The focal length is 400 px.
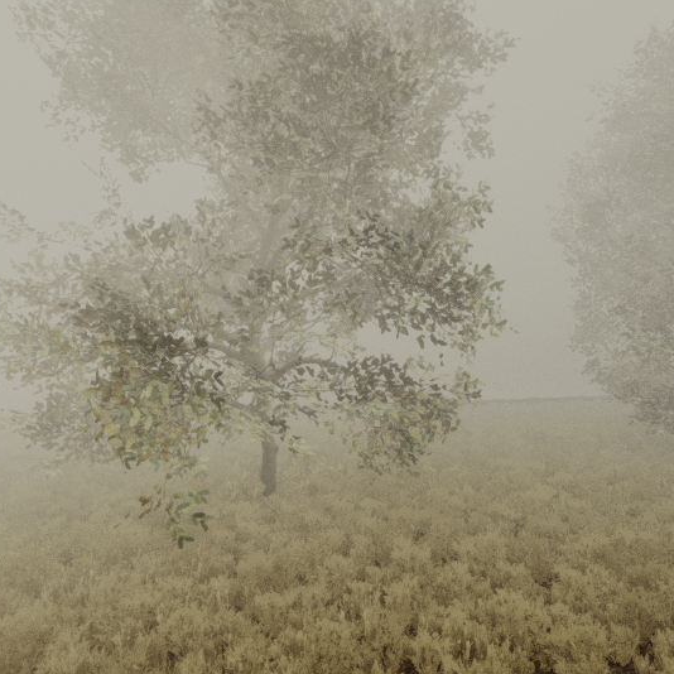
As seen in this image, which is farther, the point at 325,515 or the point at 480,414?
the point at 480,414

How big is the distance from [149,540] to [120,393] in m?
3.74

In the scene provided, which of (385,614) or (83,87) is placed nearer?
(385,614)

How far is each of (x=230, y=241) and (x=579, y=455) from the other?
14.4 metres

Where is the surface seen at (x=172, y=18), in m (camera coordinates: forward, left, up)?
(10.05, 4.23, 8.23)

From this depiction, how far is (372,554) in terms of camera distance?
7.76 meters

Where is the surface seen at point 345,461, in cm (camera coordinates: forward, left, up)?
(1503, -33, -447)

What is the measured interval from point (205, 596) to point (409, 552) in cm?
345

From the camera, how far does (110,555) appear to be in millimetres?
7949

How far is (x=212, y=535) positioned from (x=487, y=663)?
5914 mm

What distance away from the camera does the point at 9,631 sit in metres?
5.26

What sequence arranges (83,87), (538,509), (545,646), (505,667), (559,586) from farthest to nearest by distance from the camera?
(83,87) → (538,509) → (559,586) → (545,646) → (505,667)

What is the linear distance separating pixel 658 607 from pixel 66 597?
8.68m

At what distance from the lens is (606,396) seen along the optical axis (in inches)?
1323

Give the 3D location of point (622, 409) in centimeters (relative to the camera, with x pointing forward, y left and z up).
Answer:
(2712, -1945, -485)

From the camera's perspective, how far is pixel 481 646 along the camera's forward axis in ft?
17.3

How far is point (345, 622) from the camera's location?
577 centimetres

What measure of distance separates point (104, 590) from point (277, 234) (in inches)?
360

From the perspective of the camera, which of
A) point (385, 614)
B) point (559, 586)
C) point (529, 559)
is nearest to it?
point (385, 614)

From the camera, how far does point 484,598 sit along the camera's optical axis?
19.7ft

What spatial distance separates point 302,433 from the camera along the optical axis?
2220 centimetres

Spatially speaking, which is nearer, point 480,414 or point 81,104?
point 81,104

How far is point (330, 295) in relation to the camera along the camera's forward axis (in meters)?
13.0
